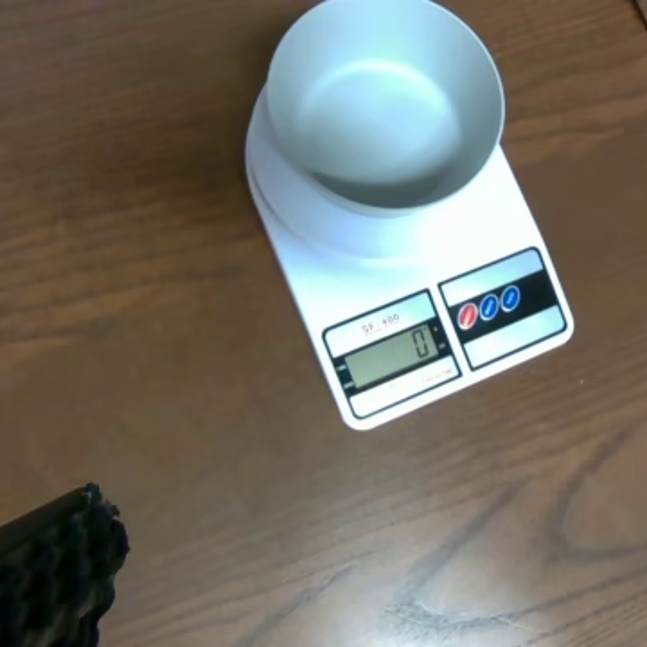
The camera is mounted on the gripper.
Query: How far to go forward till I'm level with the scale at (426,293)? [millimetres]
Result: Counting only the direction the gripper points, the scale at (426,293) is ahead of the jaw tips by 245 millimetres.
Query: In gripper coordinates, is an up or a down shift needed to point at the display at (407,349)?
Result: In the gripper's frame, the vertical direction toward the display at (407,349) is down.
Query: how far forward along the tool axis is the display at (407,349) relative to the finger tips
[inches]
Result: Projected onto the approach axis, the distance from the fingertips to the display at (407,349) comes to 9 inches.
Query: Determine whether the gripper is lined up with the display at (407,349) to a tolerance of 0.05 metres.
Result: No.
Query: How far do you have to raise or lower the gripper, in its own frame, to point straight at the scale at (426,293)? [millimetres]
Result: The up/down move of the end effector in its own frame that lines it up with the scale at (426,293) is 63 millimetres down.
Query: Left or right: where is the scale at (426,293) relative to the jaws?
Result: Compared with the jaws, the scale at (426,293) is off to the right.
